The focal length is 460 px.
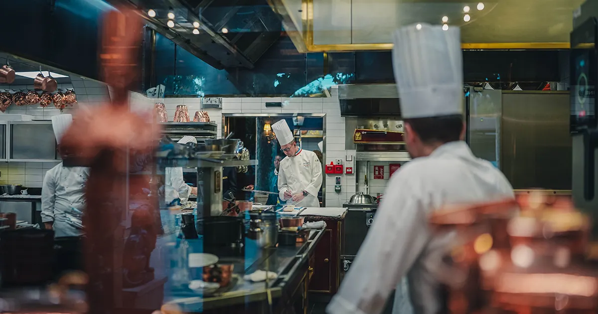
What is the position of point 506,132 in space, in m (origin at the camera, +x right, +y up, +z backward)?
(2.05, 0.24, -4.51)

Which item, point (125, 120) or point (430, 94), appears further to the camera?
point (125, 120)

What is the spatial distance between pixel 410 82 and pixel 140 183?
1.35 m

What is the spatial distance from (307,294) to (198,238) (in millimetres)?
777

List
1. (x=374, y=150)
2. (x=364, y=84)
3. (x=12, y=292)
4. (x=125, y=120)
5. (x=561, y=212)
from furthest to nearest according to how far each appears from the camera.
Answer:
(x=374, y=150), (x=364, y=84), (x=125, y=120), (x=12, y=292), (x=561, y=212)

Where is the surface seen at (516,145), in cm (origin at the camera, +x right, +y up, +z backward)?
(213, 11, -447)

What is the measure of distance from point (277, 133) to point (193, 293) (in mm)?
3716

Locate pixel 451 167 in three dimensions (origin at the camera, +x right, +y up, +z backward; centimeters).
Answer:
(43, -3, -128)

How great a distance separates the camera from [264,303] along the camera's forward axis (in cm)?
175

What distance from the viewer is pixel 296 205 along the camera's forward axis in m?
4.93

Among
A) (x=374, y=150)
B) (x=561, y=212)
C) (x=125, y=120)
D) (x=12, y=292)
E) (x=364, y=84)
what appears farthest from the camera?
(x=374, y=150)

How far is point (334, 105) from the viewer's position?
19.8ft

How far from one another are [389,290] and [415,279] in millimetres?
134

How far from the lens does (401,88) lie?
146 cm

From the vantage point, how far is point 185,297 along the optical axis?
165cm

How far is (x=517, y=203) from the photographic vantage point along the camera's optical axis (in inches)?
52.8

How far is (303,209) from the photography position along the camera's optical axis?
13.8 ft

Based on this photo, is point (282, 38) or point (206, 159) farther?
point (282, 38)

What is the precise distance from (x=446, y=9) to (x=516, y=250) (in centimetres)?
277

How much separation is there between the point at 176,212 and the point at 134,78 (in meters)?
0.97

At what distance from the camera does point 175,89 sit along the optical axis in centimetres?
634

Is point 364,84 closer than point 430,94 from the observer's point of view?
No

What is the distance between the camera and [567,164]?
14.3 feet
